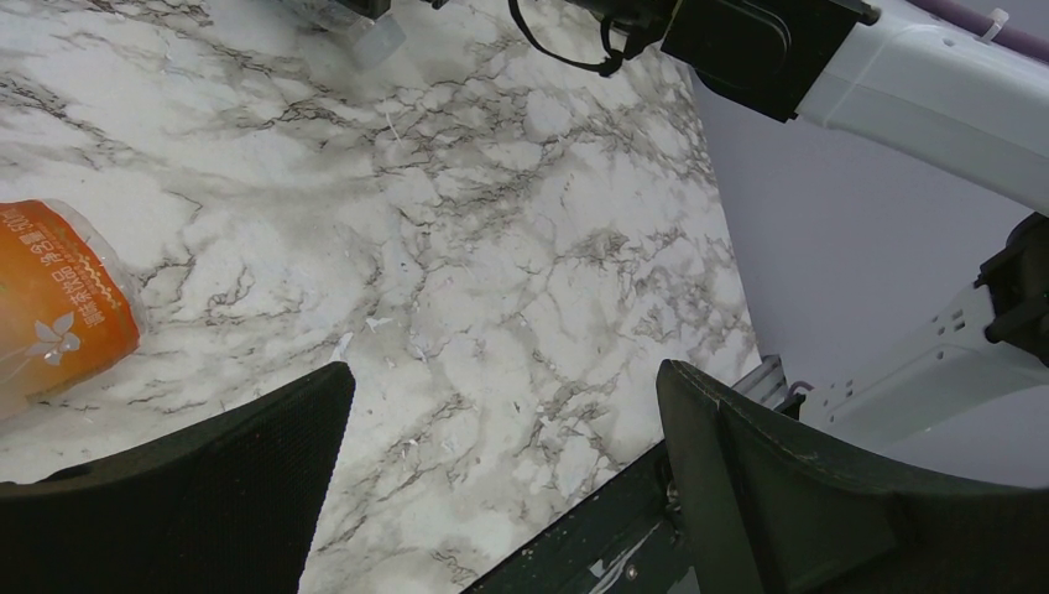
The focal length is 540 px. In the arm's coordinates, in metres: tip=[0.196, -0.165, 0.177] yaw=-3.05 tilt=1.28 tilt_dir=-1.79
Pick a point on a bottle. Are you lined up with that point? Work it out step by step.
Bottle: at (71, 306)
Going straight down, the gripper lands at: (259, 407)
Offset right in the picture ≈ -0.085 m
Offset up in the picture ≈ 0.023 m
Picture right, in the arm's axes = (cos(yaw), sin(yaw)) = (cos(-3.05), sin(-3.05)) = (-0.996, -0.091)
Picture up, in the arm's axes = (-sin(yaw), cos(yaw)) = (0.091, -0.996)
Move = offset right × picture right + offset up × picture up = -0.085 × (-0.996, -0.091) + 0.023 × (0.091, -0.996) = (0.087, -0.015) m
Target = tip + move = (0.196, -0.165) + (0.087, -0.015) = (0.283, -0.180) m
Distance to move = √(0.087² + (-0.015)²) = 0.088 m
Lined up (within 0.02 m)? 0.088 ≥ 0.02, so no
